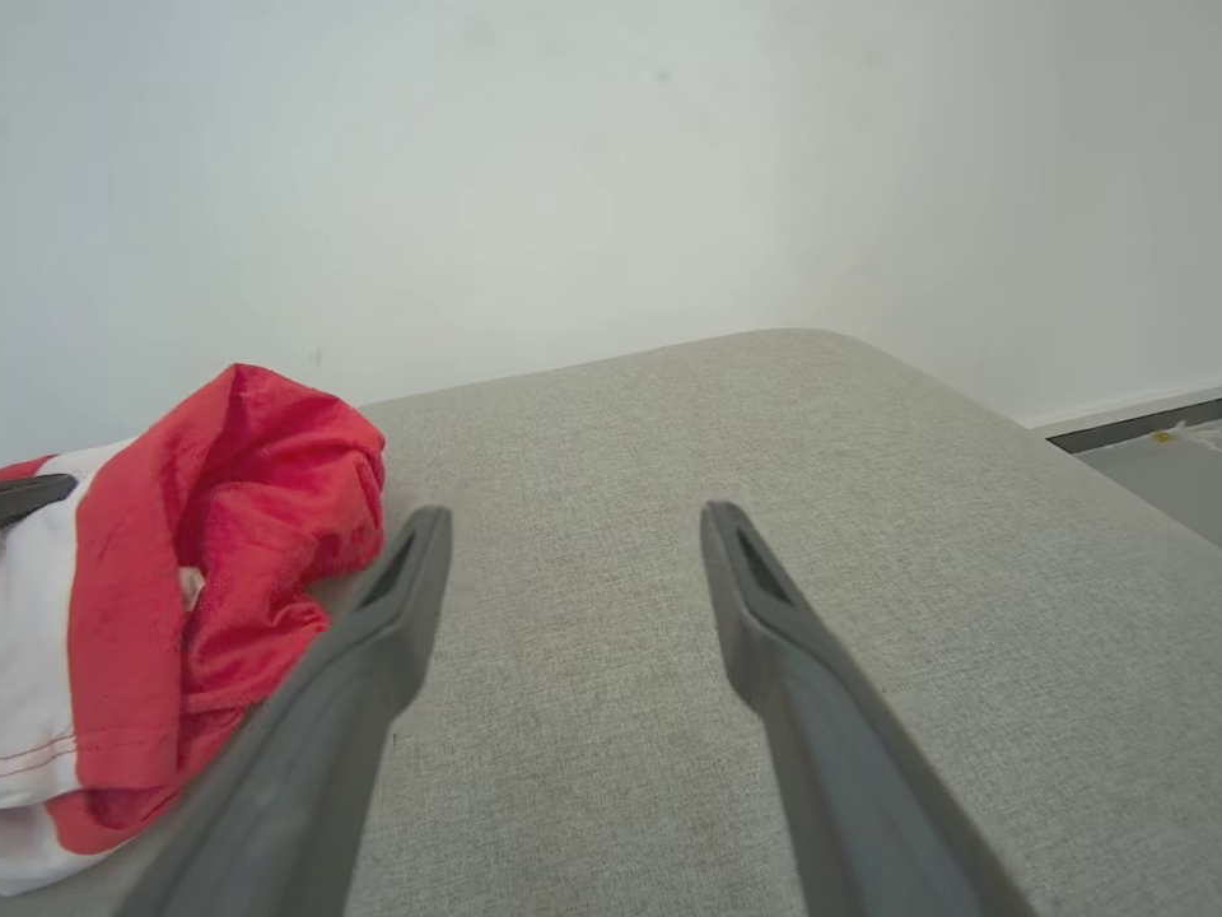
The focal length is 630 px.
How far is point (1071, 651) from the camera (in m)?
0.23
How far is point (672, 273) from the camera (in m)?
0.66
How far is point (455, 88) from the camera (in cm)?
54.5
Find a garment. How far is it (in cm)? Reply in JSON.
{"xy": [22, 683], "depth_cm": 19.8}
